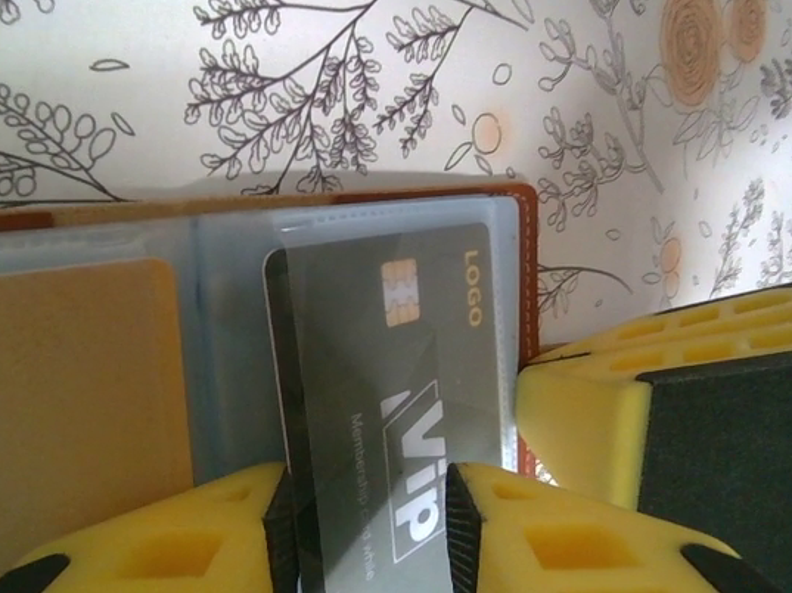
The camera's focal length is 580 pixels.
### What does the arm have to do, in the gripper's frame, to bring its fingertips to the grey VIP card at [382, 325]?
Right 1 mm, up 22 mm, forward 16 mm.

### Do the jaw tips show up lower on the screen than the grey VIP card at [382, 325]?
Yes.

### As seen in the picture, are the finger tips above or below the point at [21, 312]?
Below.

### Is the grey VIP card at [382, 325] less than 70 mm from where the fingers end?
Yes.

